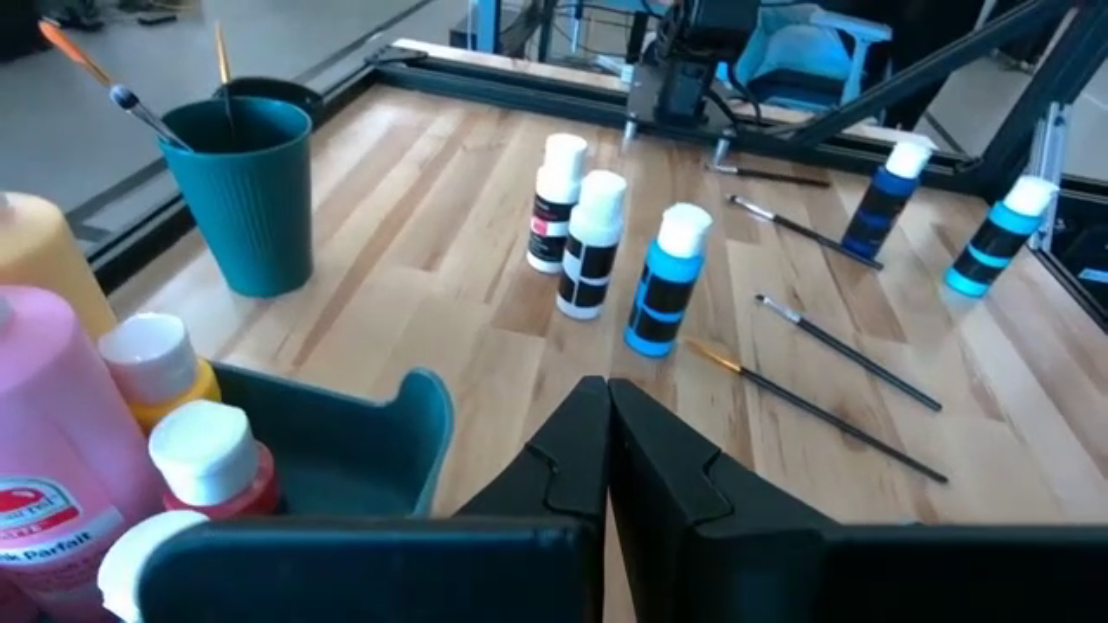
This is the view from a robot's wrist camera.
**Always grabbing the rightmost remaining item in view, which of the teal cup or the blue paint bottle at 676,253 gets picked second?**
the teal cup

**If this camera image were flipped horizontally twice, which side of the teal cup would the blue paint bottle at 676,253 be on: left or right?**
right

